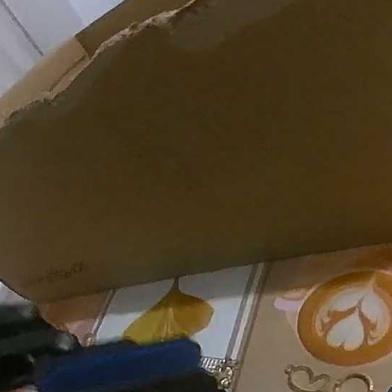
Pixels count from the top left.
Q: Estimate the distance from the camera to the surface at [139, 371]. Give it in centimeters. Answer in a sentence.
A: The range from the camera to the surface at [139, 371] is 14.5 cm.
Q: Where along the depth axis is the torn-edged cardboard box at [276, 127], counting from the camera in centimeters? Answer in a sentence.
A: Measured from the camera, the torn-edged cardboard box at [276, 127] is 13.4 cm away.
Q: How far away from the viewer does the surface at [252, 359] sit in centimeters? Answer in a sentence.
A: In this image, the depth of the surface at [252, 359] is roughly 15.2 cm.
